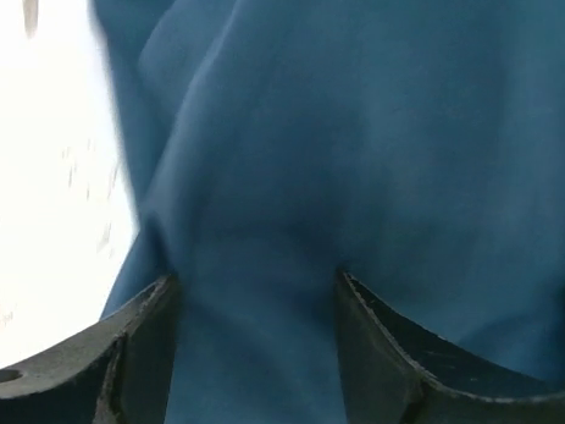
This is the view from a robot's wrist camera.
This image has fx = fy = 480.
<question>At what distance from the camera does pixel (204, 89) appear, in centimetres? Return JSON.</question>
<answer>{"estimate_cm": 13.7}</answer>
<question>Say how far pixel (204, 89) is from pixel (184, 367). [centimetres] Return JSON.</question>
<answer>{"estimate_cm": 8.6}</answer>
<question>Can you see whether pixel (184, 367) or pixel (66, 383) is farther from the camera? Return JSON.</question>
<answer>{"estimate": "pixel (184, 367)"}</answer>
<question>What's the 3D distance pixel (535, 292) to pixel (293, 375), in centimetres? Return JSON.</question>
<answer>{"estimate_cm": 8.4}</answer>
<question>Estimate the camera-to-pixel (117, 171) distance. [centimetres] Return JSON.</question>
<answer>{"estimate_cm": 15.6}</answer>
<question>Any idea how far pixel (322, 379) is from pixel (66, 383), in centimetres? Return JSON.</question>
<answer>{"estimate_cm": 10.4}</answer>
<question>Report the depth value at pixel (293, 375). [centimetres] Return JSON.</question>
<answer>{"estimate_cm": 15.4}</answer>
